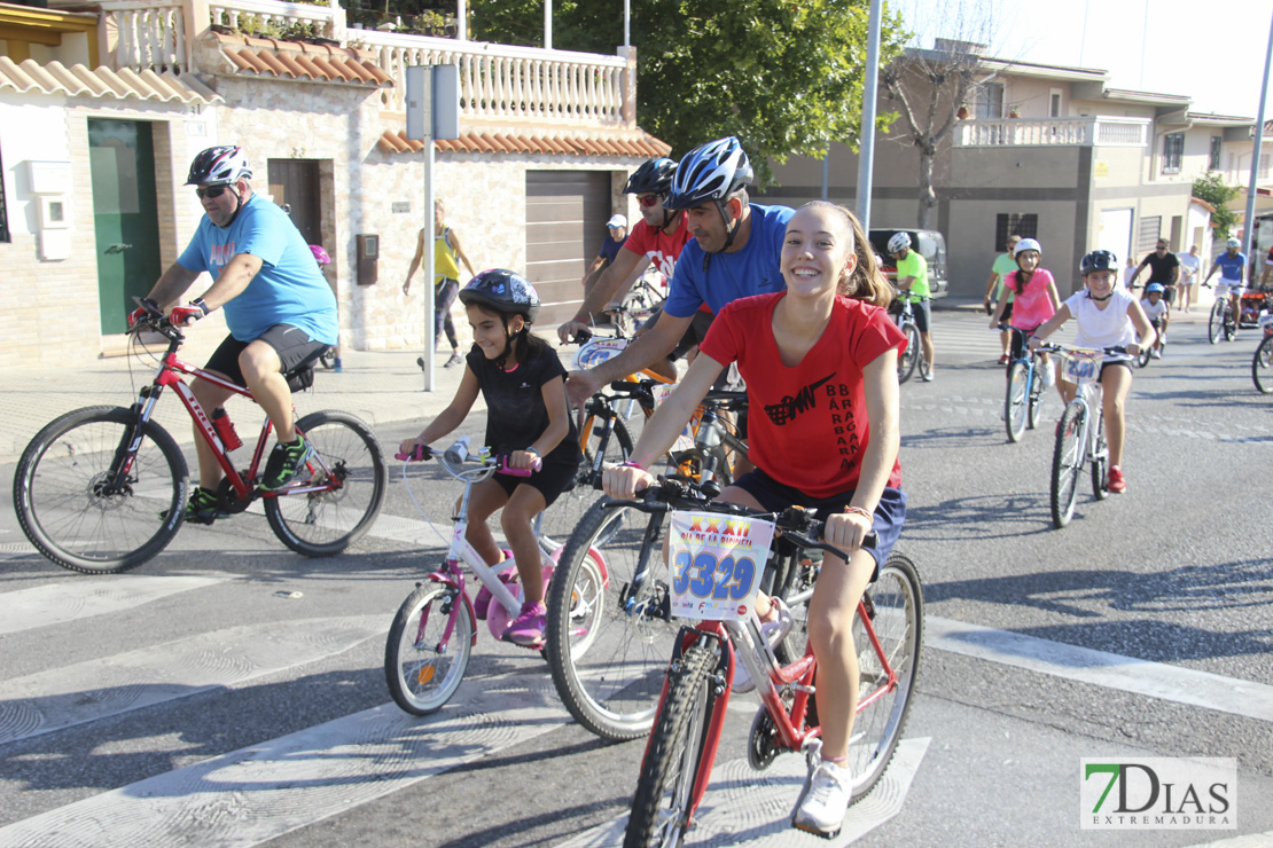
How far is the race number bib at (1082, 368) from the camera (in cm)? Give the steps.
Edges: (1061, 365), (1101, 365)
Actual size ≈ 27.3 cm
Apparent size = 1101 - 1061 = 40 px
Focal length ≈ 1170 px
Depth = focal length · actual size / apparent size = 1170 · 27.3 / 40 = 798.5 cm
